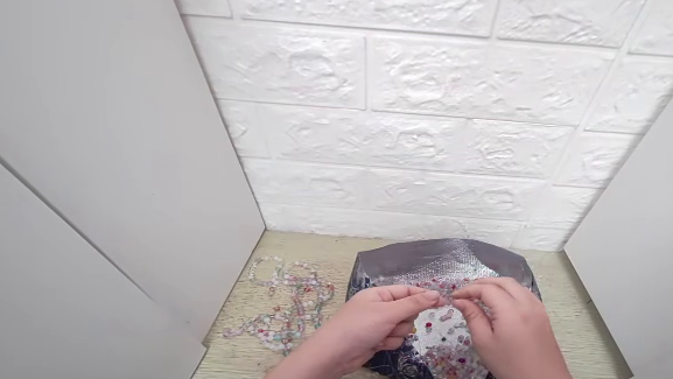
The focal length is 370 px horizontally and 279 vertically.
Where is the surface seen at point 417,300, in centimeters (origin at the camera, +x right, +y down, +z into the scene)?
(5.9, 10.7, 25.8)

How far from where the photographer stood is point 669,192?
11.28 inches

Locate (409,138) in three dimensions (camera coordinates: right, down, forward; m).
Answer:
(0.073, -0.064, 0.394)

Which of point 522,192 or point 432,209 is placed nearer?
point 522,192

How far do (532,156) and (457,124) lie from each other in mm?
88

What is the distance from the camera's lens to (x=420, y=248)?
405mm

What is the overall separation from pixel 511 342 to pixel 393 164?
0.27 m

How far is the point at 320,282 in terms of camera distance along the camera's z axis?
411mm

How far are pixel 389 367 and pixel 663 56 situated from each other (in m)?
0.40

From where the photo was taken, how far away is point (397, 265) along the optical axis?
0.41 m

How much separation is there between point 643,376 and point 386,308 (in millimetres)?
250

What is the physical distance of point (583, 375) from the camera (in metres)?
0.27

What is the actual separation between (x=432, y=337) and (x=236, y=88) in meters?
0.36

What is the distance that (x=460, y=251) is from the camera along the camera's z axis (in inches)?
15.87

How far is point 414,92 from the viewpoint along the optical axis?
363 mm

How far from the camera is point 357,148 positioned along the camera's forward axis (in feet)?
1.36

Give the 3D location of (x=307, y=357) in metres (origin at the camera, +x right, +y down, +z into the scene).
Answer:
(-0.023, 0.144, 0.223)

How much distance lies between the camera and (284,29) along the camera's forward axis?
0.36m

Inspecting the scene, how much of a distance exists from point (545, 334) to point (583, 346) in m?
0.15
